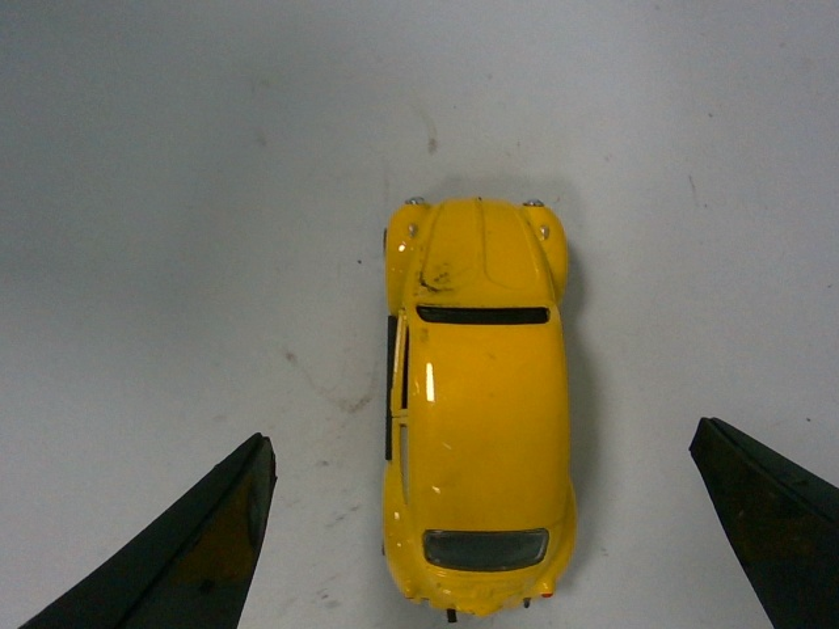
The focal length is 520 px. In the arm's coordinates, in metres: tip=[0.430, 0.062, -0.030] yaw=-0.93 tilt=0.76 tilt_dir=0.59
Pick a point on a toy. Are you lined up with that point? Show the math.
Toy: pixel (479, 516)
Spot straight below the gripper: (455, 438)
Offset right in the picture: about 0.006 m
Offset up in the picture: about -0.016 m
Picture right, in the arm's axes = (cos(yaw), sin(yaw)) = (cos(-0.93), sin(-0.93)) = (0.598, -0.802)
Picture up, in the arm's axes = (-sin(yaw), cos(yaw)) = (0.802, 0.598)
Move = offset right * picture right + offset up * picture up = 0.006 * (0.598, -0.802) + (-0.016) * (0.802, 0.598) = (-0.009, -0.014) m
Target = tip + move = (0.430, 0.062) + (-0.009, -0.014) = (0.421, 0.048) m
Length of the move = sqrt((-0.009)^2 + (-0.014)^2) = 0.017 m
Lined up (within 0.02 m)? 0.017 < 0.02, so yes
